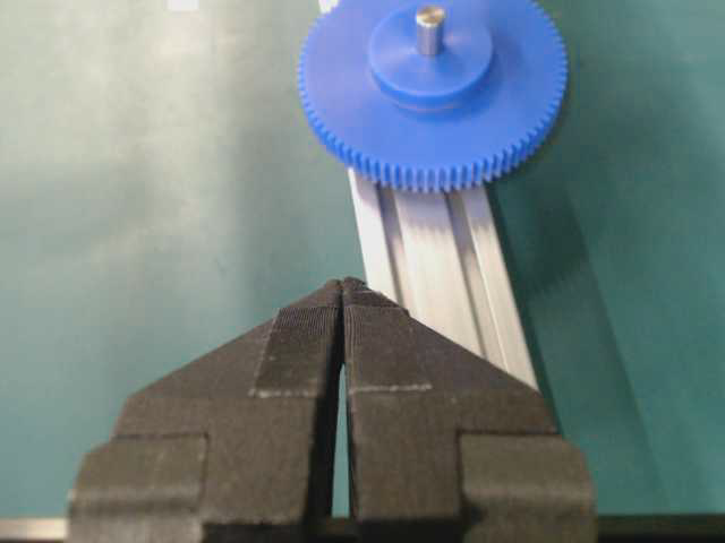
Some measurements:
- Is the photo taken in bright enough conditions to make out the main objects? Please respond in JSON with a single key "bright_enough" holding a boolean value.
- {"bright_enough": true}
- camera to the spot at (316, 144) distance pls
I need it in cm.
- 38.3 cm
- Please tell me whether the spot at (542, 155) or the spot at (515, 128) is farther from the camera.
- the spot at (542, 155)
- Which of these two is further from the camera: the spot at (304, 112), the spot at (513, 120)?
- the spot at (304, 112)
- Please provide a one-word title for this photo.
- Gear
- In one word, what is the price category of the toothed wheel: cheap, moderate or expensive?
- Unknown
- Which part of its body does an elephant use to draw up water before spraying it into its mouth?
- An elephant uses its trunk to draw up water.
- distance camera the metal pin at (428, 29)
I need it in cm.
- 30.6 cm
